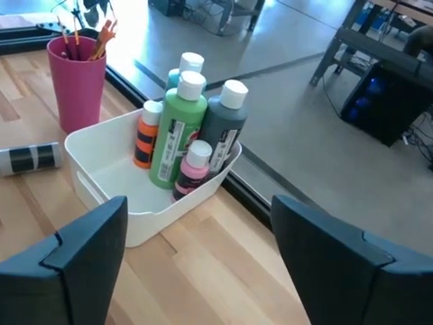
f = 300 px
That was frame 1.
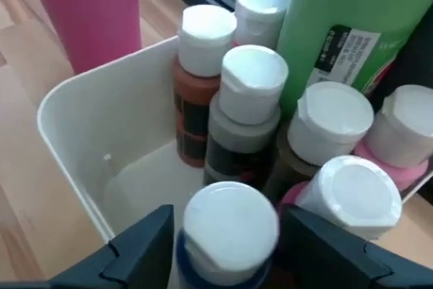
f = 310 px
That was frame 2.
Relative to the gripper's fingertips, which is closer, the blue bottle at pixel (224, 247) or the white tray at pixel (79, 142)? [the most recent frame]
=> the blue bottle
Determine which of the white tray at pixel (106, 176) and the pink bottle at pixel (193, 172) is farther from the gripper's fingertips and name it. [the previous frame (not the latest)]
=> the white tray
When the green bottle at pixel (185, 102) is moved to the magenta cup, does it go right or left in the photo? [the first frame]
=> left
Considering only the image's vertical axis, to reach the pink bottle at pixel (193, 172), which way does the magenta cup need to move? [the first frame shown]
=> down
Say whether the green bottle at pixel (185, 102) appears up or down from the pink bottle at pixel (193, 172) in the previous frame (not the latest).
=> up
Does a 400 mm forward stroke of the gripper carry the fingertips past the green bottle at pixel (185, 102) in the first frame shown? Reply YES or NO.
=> YES
